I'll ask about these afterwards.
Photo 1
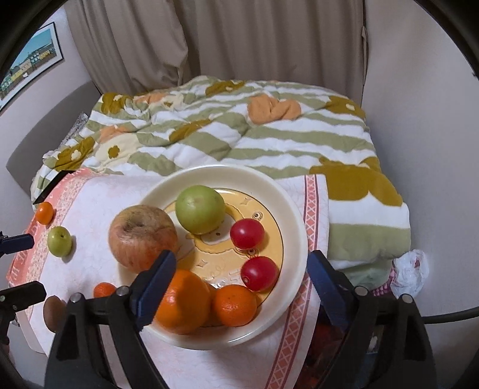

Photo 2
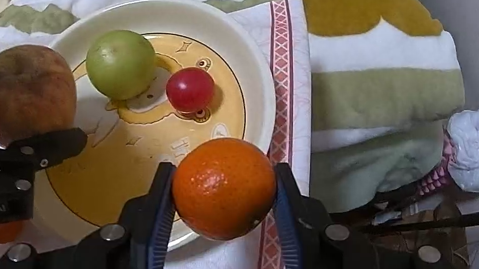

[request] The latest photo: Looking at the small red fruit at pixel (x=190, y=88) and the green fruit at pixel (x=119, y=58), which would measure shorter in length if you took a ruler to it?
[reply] The small red fruit
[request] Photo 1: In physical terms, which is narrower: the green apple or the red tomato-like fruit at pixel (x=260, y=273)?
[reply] The red tomato-like fruit
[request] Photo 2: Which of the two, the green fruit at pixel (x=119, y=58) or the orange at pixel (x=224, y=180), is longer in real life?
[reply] The green fruit
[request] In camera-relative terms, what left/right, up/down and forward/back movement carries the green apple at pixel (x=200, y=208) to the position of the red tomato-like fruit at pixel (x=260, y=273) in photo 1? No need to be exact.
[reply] Right by 5 centimeters, down by 5 centimeters, back by 2 centimeters
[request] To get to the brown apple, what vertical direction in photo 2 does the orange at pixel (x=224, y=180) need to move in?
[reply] Up
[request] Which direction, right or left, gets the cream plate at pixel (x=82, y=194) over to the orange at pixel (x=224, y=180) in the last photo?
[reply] Right
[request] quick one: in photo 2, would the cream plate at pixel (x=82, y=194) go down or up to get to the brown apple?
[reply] Up
